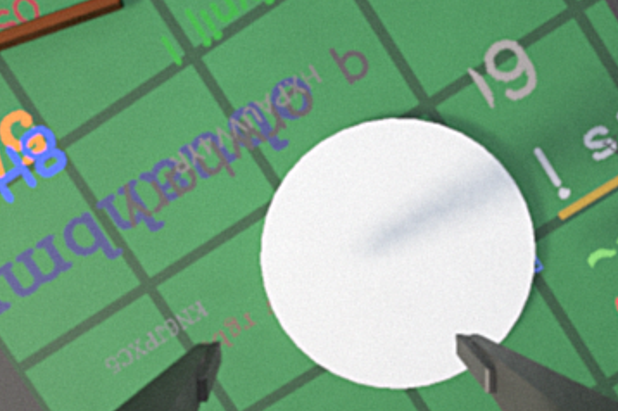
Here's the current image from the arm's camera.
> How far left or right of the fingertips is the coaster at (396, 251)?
2.2 cm right
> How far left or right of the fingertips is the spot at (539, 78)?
6.9 cm right
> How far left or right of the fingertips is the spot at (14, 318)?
11.2 cm left
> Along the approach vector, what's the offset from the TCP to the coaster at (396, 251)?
approx. 3.0 cm
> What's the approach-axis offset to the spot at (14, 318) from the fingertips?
approx. 3.7 cm
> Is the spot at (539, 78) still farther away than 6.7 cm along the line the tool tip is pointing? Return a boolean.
false
